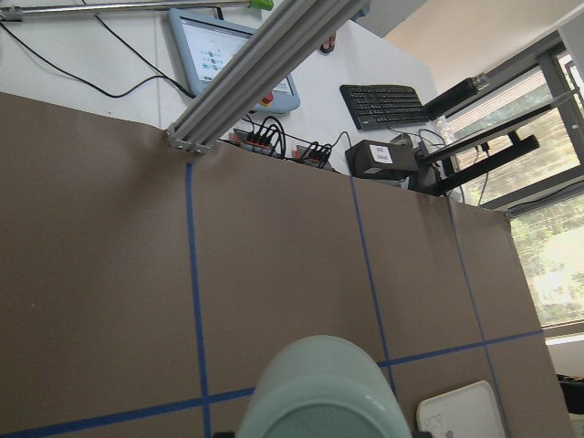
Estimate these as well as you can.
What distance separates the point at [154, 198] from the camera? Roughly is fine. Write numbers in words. sixty-one centimetres
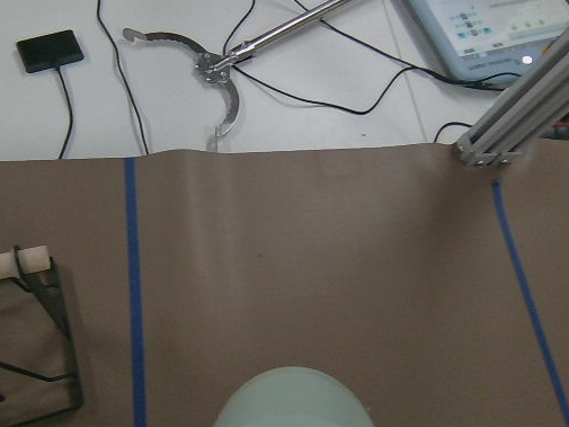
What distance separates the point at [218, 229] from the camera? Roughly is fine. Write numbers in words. fifty-one centimetres
